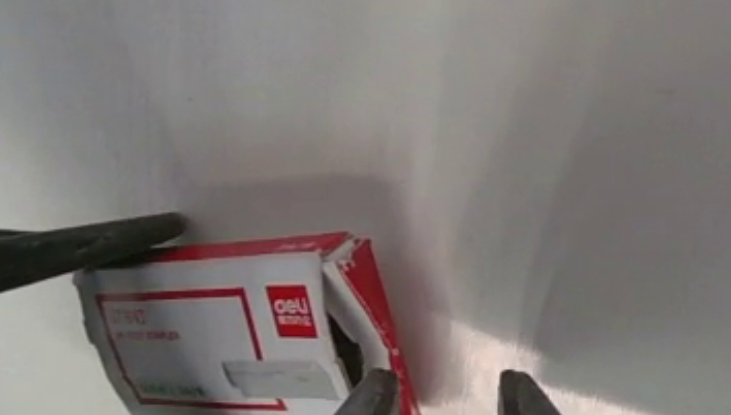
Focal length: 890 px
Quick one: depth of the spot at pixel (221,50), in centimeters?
17.3cm
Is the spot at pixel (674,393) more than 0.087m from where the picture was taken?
yep
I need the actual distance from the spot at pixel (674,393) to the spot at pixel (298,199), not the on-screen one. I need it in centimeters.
7.8cm
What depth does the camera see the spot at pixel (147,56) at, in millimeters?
185mm
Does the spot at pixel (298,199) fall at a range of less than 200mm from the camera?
yep
